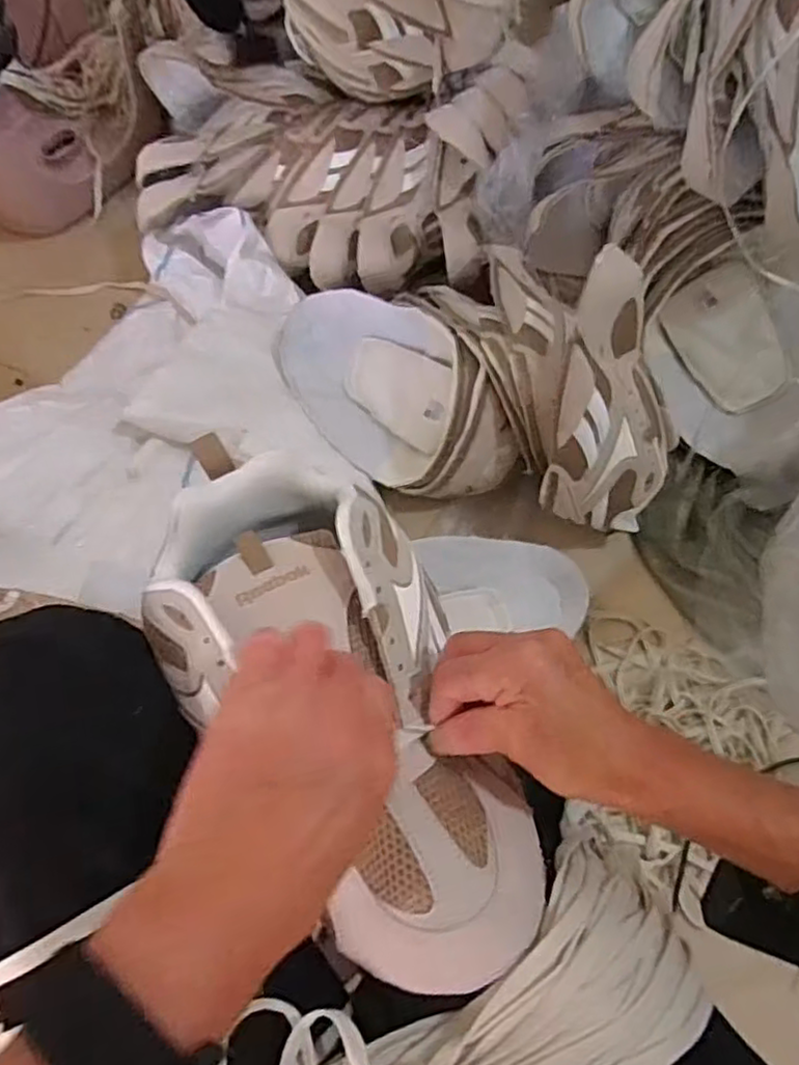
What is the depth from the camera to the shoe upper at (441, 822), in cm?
33.4
